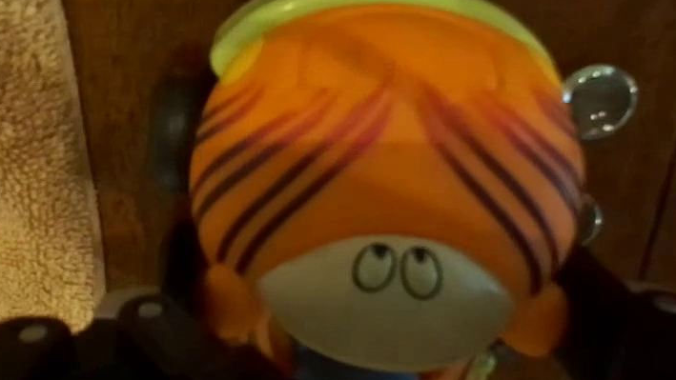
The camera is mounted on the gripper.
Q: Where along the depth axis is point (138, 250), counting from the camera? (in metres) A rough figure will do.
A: 0.20
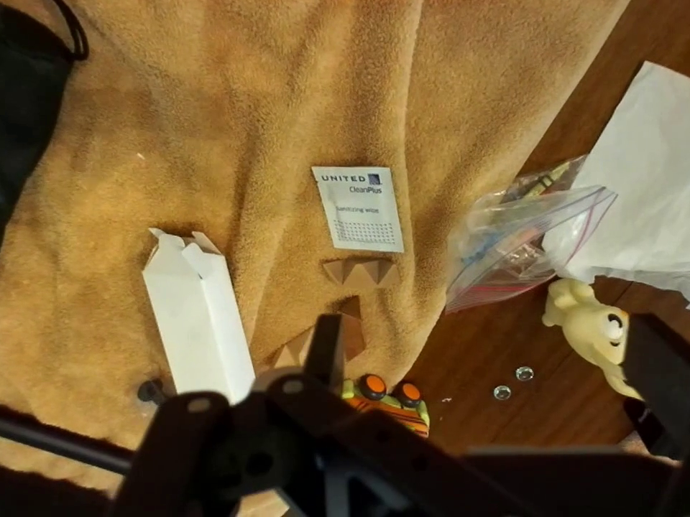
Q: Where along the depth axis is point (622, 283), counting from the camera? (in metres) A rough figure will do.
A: 0.48
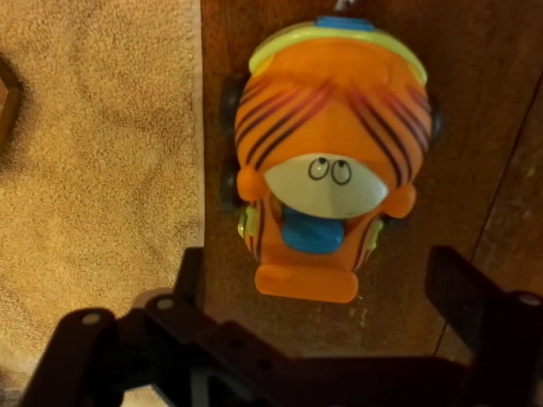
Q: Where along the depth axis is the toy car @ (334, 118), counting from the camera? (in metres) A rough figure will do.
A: 0.15
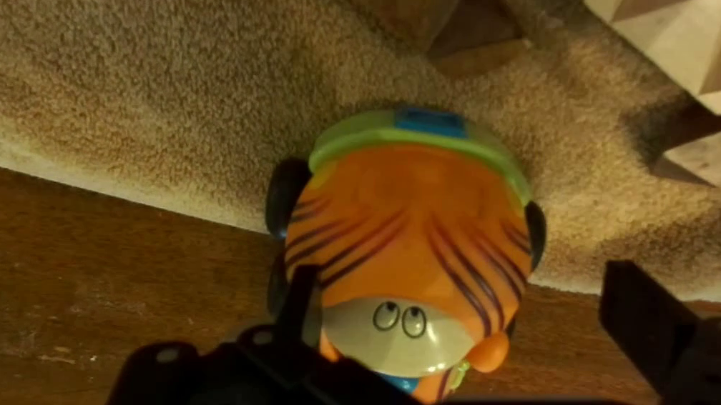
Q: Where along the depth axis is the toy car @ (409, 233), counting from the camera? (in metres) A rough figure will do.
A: 0.15
